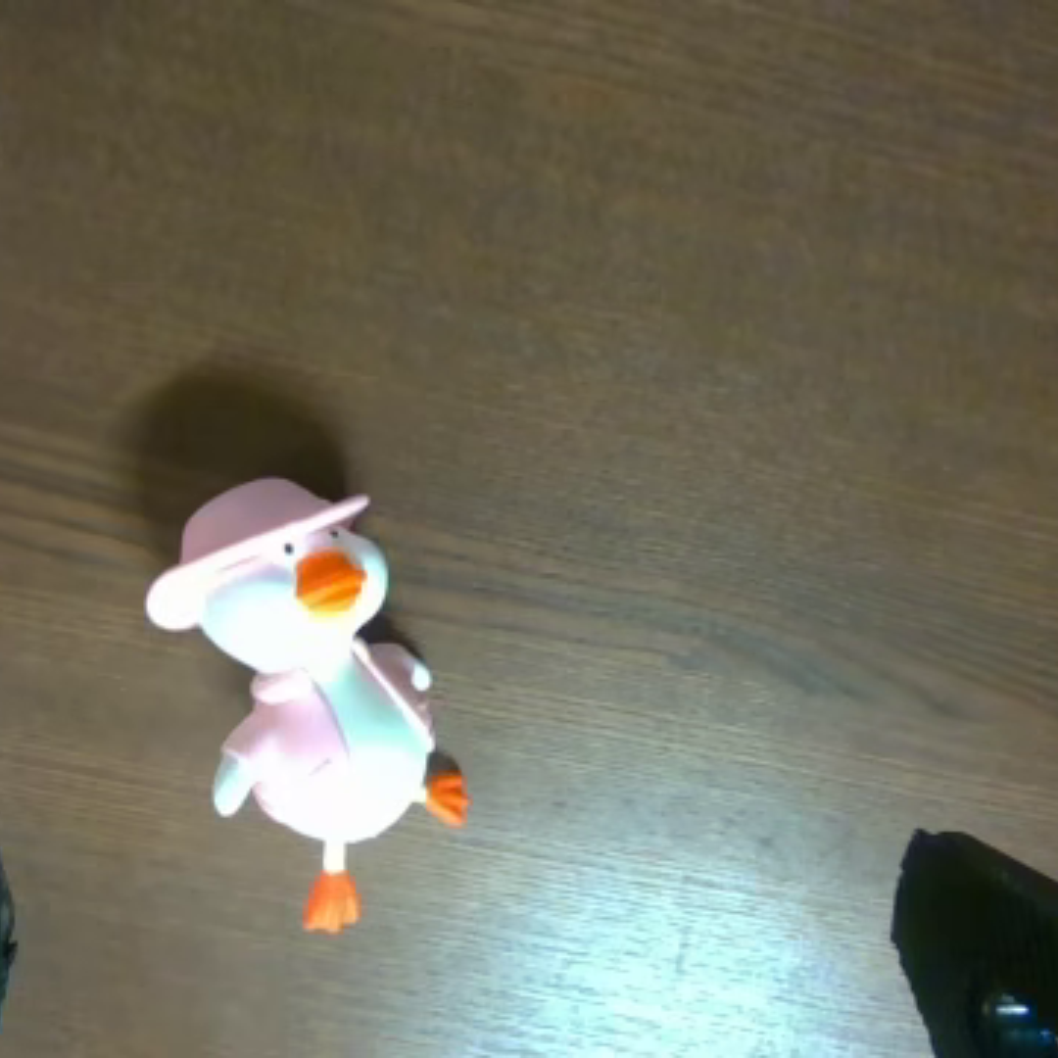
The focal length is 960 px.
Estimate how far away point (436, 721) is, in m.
0.308
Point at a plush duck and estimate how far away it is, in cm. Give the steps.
Pixel: (274, 583)
Opposite edges: (236, 490), (356, 840)
Size in pixels = √((356 - 236)² + (840 - 490)²) = 370 px
Real size ≈ 10.2 cm
Depth = focal length · real size / size in pixels = 960 · 10.2 / 370 = 26.5 cm
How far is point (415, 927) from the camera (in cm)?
31.7
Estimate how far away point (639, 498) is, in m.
0.304
